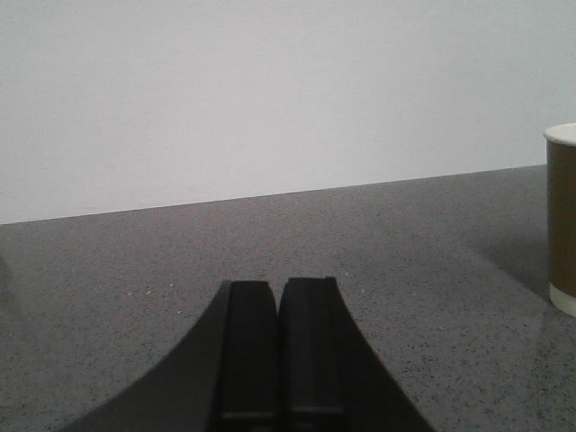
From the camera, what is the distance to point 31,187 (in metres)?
0.637

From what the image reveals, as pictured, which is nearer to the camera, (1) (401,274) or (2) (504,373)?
(2) (504,373)

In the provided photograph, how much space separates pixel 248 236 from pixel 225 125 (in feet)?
0.643

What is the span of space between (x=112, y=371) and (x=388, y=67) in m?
0.528

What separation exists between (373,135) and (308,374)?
61.8 centimetres

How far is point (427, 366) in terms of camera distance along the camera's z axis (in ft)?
0.944

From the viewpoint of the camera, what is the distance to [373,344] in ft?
1.031

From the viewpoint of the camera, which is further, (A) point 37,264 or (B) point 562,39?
(B) point 562,39

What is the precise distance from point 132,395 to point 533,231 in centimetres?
49.9

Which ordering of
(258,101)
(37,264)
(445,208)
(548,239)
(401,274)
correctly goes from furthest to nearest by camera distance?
(258,101) → (445,208) → (37,264) → (401,274) → (548,239)

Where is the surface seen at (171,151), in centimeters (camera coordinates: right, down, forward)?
(-15.7, -6.6, 64.3)

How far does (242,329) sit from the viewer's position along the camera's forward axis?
9.1cm

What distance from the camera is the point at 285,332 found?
89mm

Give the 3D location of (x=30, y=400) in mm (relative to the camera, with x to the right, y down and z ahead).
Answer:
(-159, 129, 283)

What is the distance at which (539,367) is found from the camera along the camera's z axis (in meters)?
0.280

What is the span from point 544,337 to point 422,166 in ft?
1.337

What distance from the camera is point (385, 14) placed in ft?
2.040

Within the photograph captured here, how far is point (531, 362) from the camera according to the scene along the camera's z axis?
28.5 centimetres

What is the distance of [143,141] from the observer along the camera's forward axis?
63.5 cm

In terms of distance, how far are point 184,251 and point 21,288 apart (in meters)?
0.160

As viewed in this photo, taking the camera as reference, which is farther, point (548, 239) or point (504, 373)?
point (548, 239)

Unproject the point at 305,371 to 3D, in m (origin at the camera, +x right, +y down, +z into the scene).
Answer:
(0.004, 0.030, 0.078)

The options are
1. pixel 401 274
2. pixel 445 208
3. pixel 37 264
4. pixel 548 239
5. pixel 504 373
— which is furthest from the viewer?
pixel 445 208
